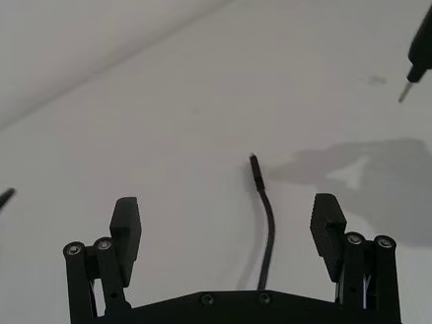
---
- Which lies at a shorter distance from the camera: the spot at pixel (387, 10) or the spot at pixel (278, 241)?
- the spot at pixel (278, 241)
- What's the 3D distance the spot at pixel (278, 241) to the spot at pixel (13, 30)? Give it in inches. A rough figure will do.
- About 15 inches, straight-line.
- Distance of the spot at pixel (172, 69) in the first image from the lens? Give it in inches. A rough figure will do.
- The camera is 21 inches from the spot at pixel (172, 69) in the first image.
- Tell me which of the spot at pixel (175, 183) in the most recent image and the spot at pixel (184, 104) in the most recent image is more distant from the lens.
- I'd go with the spot at pixel (184, 104) in the most recent image.
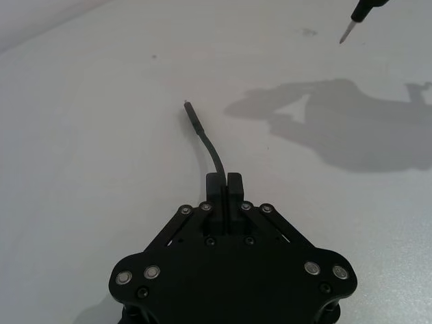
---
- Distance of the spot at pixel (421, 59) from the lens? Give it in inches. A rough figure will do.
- It's about 11 inches away.
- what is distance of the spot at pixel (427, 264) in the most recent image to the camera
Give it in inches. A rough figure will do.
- I'd say 6 inches.
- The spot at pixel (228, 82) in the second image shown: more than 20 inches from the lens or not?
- no
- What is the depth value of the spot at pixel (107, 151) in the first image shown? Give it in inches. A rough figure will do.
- Estimated at 17 inches.
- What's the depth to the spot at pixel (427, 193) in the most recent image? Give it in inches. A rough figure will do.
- Close to 8 inches.
